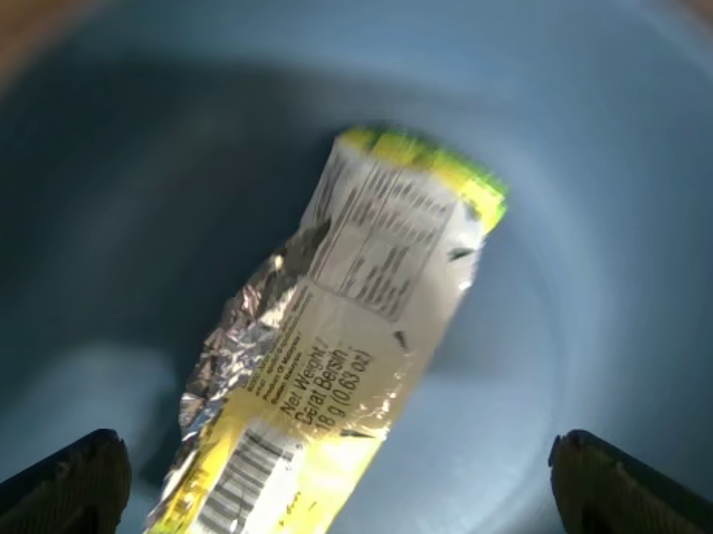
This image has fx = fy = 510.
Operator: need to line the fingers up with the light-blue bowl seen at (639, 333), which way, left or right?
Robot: Right
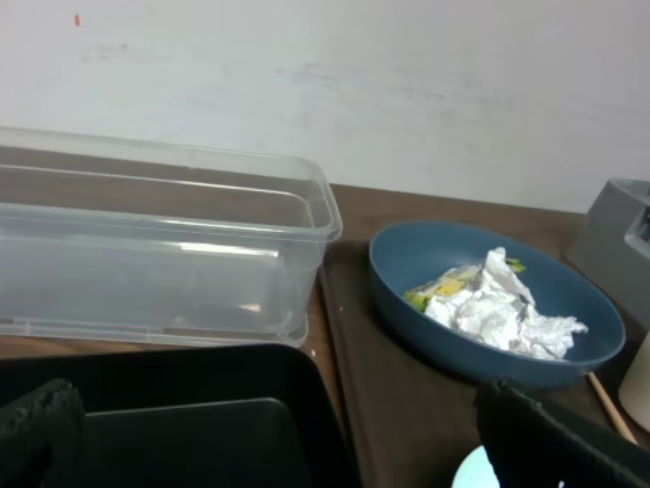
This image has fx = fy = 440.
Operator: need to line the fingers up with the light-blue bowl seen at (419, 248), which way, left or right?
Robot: Right
